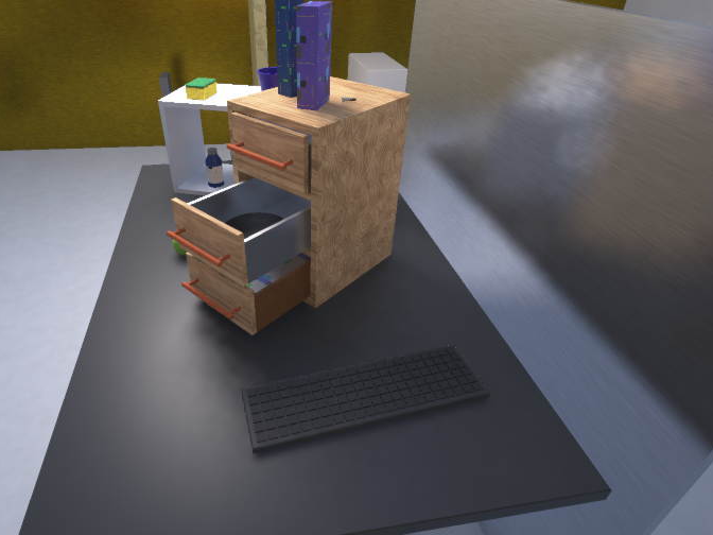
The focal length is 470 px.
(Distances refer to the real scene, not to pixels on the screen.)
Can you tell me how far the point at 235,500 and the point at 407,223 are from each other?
0.920 meters

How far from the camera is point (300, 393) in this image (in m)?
0.835

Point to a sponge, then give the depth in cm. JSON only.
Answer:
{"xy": [201, 88], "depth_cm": 131.5}

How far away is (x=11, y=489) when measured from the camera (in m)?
1.415

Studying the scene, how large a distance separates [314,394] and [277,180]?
0.420 meters

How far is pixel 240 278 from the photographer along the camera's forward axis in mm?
852

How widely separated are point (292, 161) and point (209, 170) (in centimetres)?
69.0

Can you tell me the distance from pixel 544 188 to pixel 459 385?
0.459m

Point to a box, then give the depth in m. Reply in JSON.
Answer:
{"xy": [313, 53], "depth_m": 0.843}

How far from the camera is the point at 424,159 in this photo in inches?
64.20

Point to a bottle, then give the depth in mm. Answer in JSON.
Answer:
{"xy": [214, 169], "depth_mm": 1456}

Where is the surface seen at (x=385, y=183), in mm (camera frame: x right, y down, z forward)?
(66, -193, 1082)

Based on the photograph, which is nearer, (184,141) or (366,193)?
(366,193)

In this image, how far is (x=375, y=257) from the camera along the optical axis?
1187 millimetres

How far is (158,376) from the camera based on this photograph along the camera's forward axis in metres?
0.857

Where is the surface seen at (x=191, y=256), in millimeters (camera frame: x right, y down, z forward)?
(-350, -24, 964)

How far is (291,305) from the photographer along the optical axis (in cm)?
101.4

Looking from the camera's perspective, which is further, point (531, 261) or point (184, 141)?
point (184, 141)

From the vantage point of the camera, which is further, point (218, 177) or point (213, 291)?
point (218, 177)

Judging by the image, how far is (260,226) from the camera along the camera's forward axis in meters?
1.021
